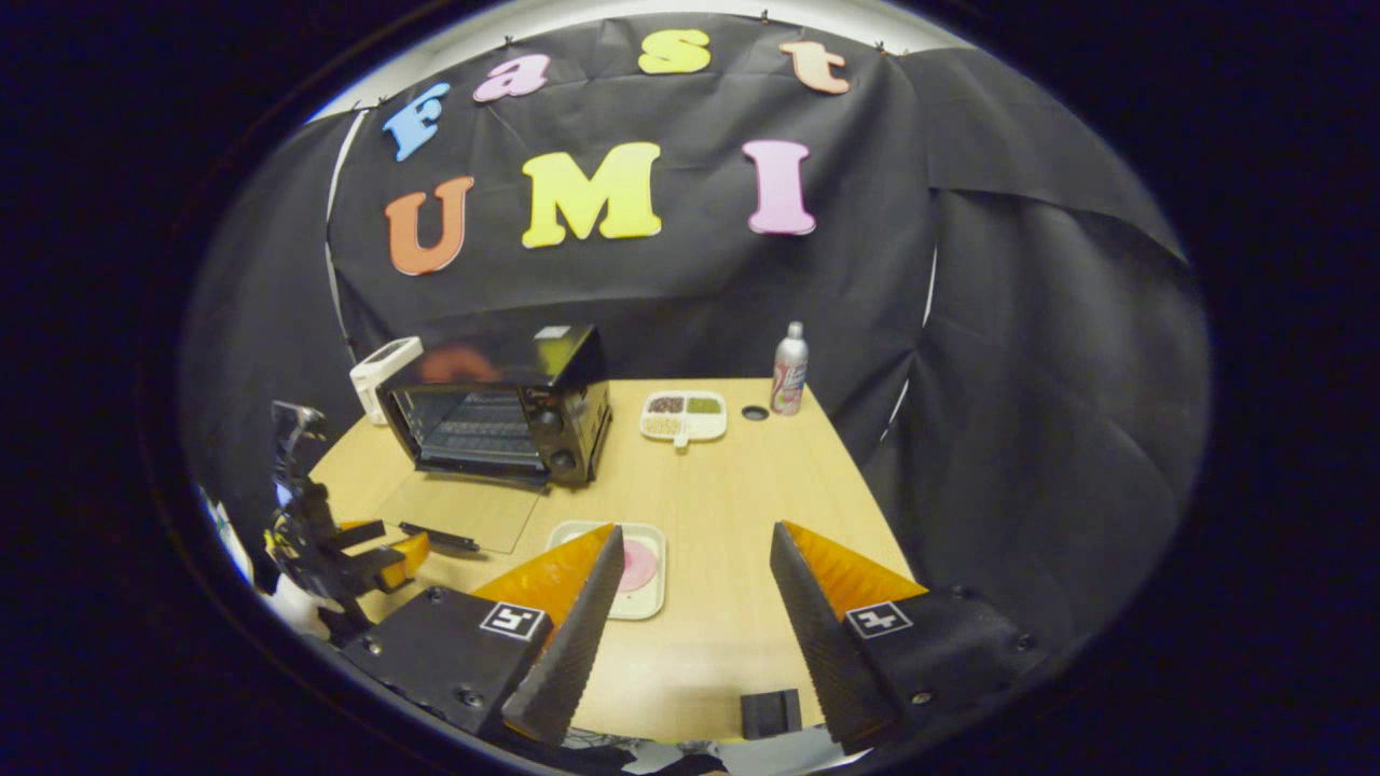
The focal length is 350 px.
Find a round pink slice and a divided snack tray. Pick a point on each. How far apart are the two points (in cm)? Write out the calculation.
Round pink slice: pixel (639, 558), depth: about 36.6 cm
Divided snack tray: pixel (682, 413), depth: about 64.3 cm
Difference across the image: about 18.8 cm
Depth difference = 64.3 - 36.6 = 27.7 cm
Straight-line distance = sqrt(difference across the image^2 + depth difference^2) = sqrt(18.8^2 + 27.7^2) = 33.5 cm
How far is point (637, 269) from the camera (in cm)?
77.3
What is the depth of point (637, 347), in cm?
86.4
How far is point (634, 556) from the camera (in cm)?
36.9
